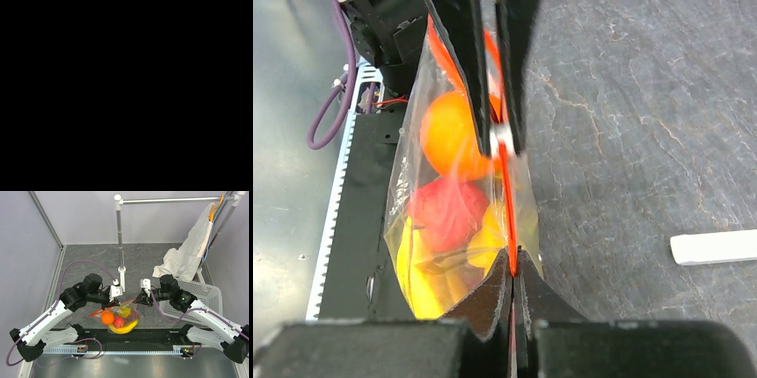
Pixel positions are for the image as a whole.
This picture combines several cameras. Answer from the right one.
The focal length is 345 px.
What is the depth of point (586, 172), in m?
0.42
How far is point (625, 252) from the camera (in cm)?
37.8
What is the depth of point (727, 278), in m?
0.36
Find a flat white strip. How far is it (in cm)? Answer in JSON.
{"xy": [736, 247], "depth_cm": 35.8}
